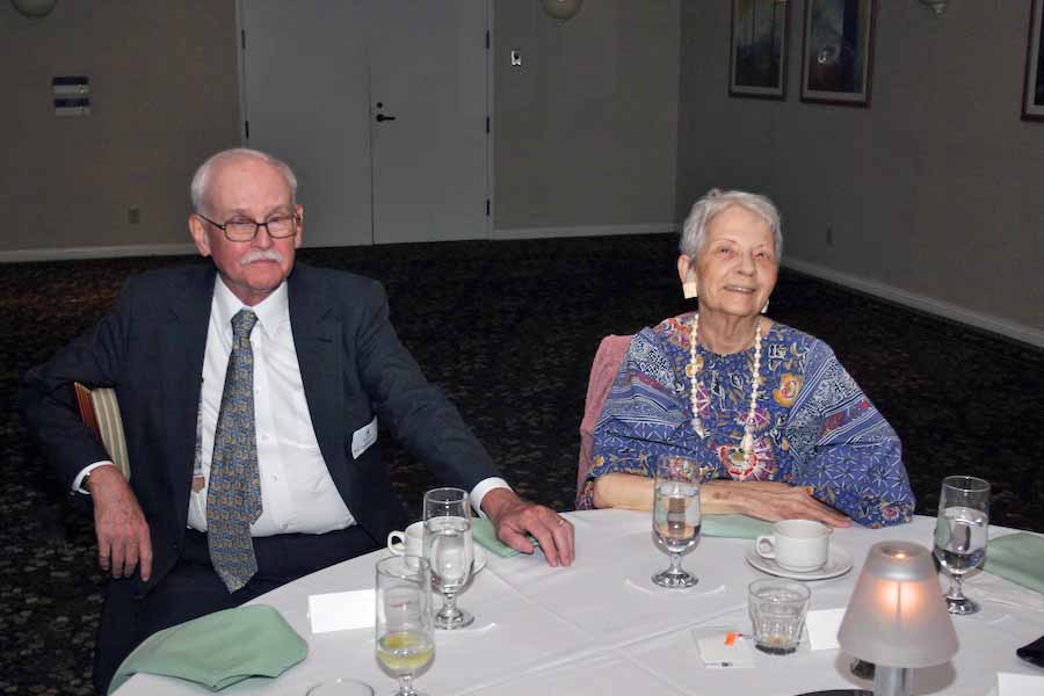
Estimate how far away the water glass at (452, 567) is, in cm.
172.9
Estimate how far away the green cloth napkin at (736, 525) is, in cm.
208.8
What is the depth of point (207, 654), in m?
1.637
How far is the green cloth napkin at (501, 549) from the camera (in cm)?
205.7
